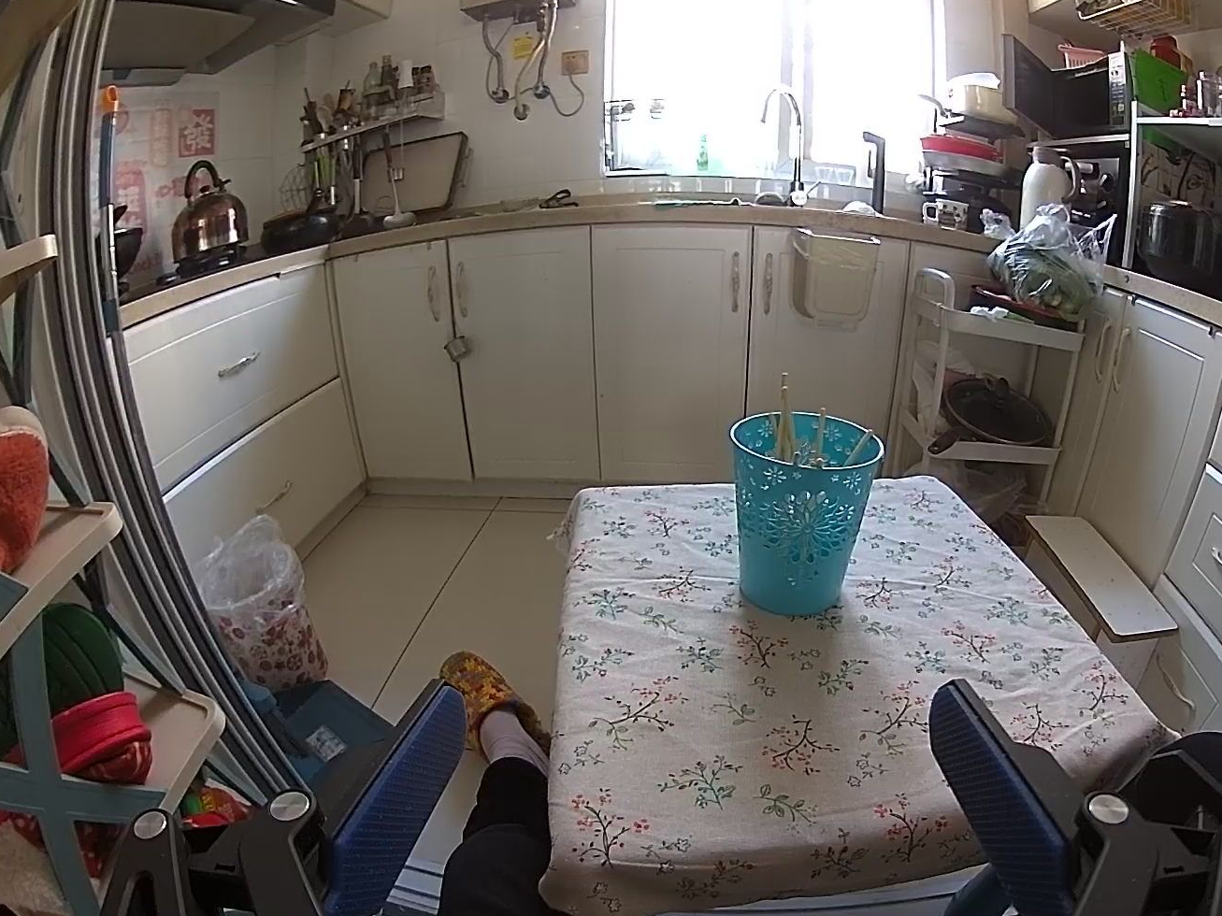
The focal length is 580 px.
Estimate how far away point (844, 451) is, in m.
0.536
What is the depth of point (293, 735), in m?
0.620
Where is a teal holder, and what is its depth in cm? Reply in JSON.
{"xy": [807, 518], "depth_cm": 46.8}
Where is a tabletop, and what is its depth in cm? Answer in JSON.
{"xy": [793, 739], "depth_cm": 39.8}
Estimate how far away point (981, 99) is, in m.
1.154
